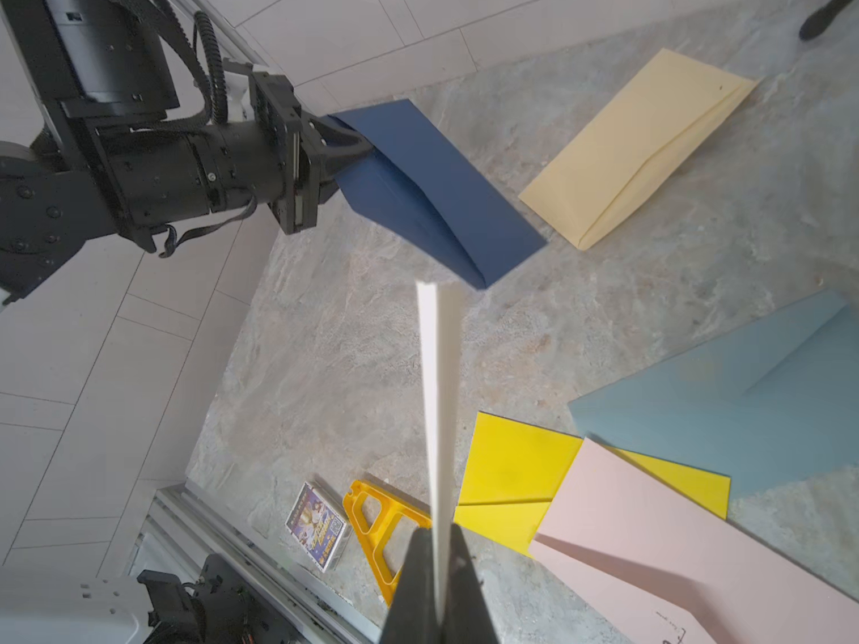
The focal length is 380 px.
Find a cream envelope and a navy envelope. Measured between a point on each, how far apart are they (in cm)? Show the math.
Cream envelope: at (679, 97), depth ≈ 42.3 cm
Navy envelope: at (414, 186), depth ≈ 40.9 cm
Difference across the image ≈ 31.0 cm
Depth difference = 42.3 − 40.9 = 1.4 cm
Total distance = √(difference across the image² + depth difference²) = √(31.0² + 1.4²) = 31.0 cm
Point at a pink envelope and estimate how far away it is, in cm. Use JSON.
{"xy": [622, 532], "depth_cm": 32.4}
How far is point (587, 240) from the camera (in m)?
0.425
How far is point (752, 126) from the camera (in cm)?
37.6
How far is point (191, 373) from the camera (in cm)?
71.4
